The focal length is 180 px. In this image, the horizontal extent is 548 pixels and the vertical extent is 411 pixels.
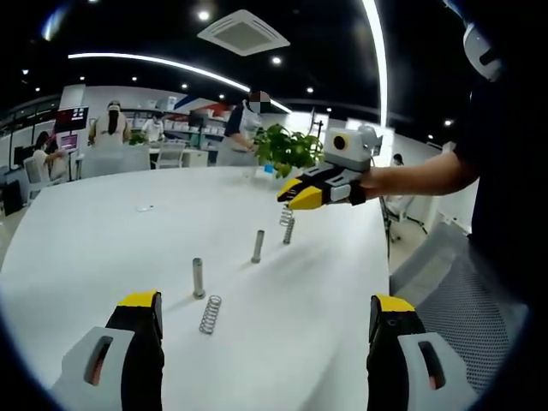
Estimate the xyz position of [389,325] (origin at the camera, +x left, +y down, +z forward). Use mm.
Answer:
(-58, 56, 61)

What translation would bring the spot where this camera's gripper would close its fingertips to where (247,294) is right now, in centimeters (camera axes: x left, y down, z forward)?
(3.5, 5.3, 11.0)

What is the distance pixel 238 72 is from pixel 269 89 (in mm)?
1129

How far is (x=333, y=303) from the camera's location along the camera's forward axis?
228 millimetres

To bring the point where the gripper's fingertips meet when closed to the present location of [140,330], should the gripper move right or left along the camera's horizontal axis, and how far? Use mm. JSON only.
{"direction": "left", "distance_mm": 58}

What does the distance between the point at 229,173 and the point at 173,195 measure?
0.627 m

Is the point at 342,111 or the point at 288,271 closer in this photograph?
the point at 288,271

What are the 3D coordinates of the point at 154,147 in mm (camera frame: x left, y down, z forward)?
(1966, -1096, 2481)

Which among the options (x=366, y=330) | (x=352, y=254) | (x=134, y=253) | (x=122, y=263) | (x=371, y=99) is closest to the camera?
(x=366, y=330)

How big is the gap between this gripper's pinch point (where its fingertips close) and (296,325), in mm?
109

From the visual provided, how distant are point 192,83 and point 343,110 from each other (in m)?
4.565

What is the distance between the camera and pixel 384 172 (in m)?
0.277

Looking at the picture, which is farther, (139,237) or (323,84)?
(323,84)

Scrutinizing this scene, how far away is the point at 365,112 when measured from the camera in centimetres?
409.3

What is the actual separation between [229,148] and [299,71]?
3.201 m

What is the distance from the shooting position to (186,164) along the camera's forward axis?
9.242ft

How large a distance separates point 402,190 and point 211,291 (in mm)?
365

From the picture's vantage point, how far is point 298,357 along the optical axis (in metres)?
0.143

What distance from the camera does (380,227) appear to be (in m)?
0.609

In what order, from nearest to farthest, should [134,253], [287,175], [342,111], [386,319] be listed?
1. [386,319]
2. [134,253]
3. [287,175]
4. [342,111]

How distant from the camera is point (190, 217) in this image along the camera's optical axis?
422mm

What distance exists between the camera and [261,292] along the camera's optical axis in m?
0.235

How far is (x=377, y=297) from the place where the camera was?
9.1cm

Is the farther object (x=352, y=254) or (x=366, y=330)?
(x=352, y=254)

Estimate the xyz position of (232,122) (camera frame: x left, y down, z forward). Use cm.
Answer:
(31.7, -75.5, 136.1)

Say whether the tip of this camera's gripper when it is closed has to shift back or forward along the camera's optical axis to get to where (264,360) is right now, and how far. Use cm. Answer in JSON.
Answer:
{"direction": "forward", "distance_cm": 2.0}

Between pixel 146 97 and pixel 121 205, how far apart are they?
5.236m
